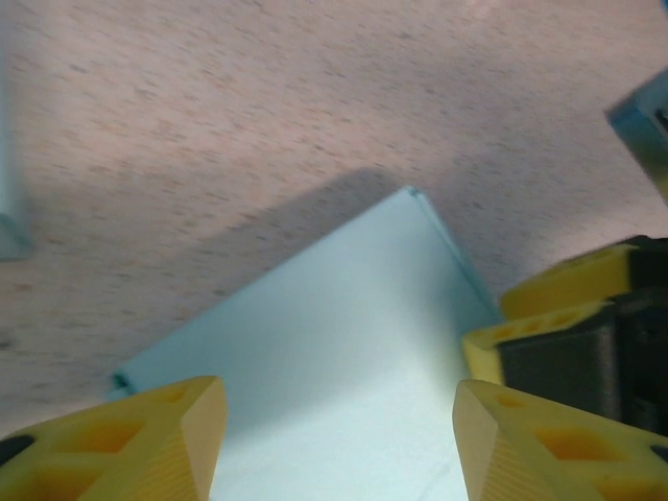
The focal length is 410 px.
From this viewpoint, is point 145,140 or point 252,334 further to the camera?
point 145,140

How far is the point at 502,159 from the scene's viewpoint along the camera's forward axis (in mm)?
287

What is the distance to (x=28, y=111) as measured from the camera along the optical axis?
0.176 meters

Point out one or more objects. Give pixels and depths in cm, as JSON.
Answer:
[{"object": "box", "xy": [344, 334], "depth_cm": 16.2}]

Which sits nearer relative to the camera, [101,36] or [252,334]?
[252,334]

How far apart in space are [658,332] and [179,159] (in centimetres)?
19.8

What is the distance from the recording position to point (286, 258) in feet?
0.671

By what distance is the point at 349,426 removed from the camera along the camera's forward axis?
0.155m

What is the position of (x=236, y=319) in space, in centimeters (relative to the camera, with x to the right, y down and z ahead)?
(-3.6, 2.6, 15.1)

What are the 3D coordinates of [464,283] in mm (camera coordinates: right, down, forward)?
(62, 16, 193)

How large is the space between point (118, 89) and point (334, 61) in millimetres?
125

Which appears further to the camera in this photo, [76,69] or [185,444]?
[76,69]

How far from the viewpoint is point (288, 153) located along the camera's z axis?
221 millimetres

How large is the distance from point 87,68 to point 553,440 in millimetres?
230

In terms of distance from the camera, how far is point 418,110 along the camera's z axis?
0.267 meters

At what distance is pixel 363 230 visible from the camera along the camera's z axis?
180mm

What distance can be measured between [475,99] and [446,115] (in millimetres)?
35

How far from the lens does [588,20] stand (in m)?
0.388
